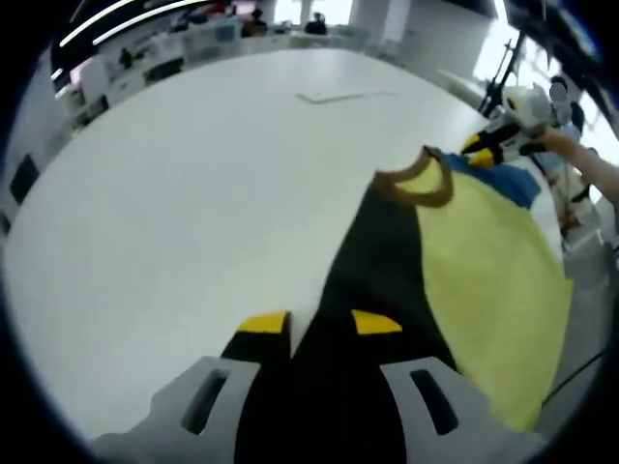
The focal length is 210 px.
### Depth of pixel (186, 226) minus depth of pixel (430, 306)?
~2.6 centimetres.

